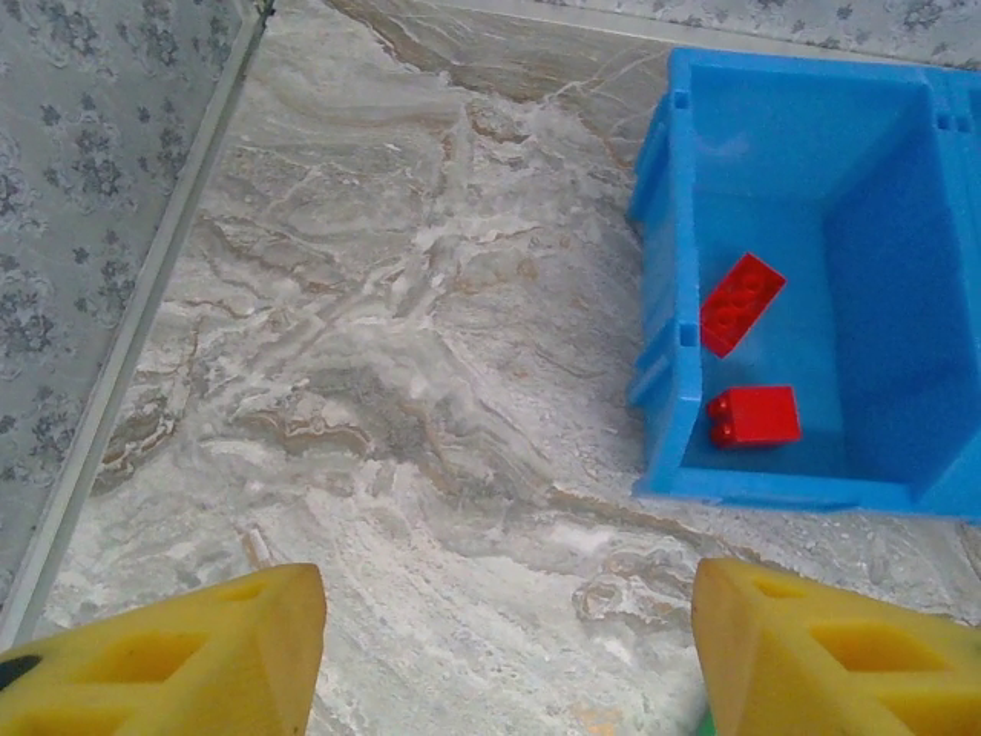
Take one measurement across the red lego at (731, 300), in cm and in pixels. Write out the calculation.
Physical size ≈ 3.1 cm
Opposite edges: (716, 289), (755, 319)
Size in the image = √((755 − 716)² + (319 − 289)²) = 49 px
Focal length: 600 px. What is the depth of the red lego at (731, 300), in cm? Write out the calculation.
Distance = focal length × physical size / size in the image = 600 × 3.1 / 49 = 38.0 cm
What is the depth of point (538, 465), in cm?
37.0
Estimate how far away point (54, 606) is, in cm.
33.9
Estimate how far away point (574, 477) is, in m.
0.368
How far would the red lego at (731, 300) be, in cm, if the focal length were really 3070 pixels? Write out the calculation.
Distance = focal length × physical size / size in the image = 3070 × 3.1 / 49 = 194.2 cm
